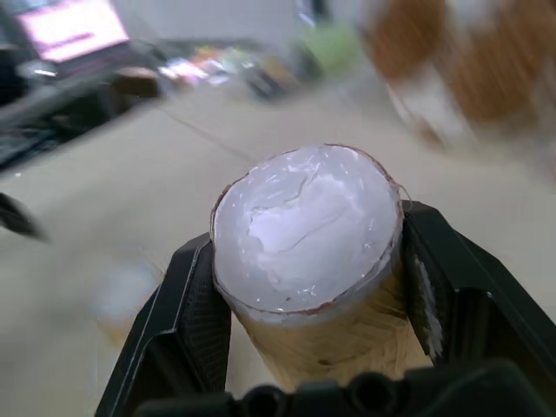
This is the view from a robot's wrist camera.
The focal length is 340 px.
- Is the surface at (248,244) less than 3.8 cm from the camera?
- no
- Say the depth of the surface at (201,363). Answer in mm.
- About 66 mm from the camera.
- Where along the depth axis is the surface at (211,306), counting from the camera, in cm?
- Around 7.6 cm.
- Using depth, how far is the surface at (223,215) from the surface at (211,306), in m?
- roughly 0.024 m
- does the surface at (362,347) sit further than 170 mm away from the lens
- no
